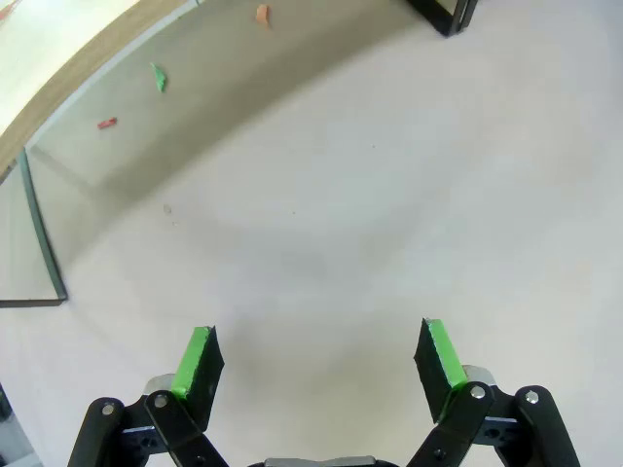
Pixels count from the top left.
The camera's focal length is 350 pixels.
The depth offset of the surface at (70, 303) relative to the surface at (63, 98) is six inches.
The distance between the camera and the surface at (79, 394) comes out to ten inches.
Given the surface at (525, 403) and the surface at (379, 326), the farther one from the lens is the surface at (379, 326).
